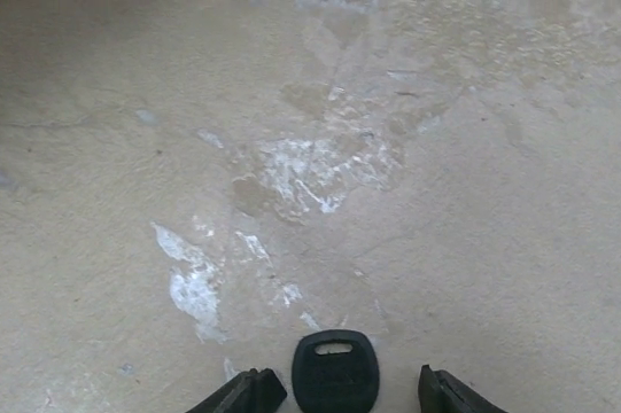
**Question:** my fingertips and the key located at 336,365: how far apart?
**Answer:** 0.2 inches.

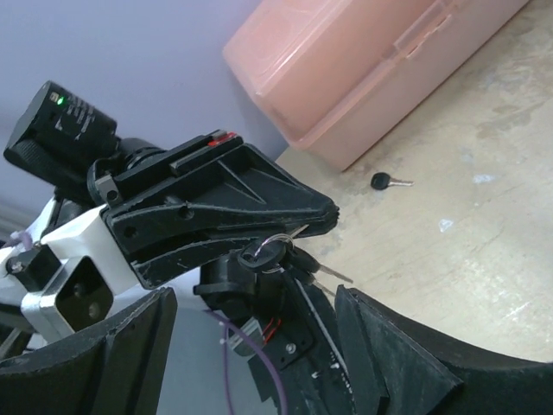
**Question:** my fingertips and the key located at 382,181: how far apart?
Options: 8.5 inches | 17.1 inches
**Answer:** 17.1 inches

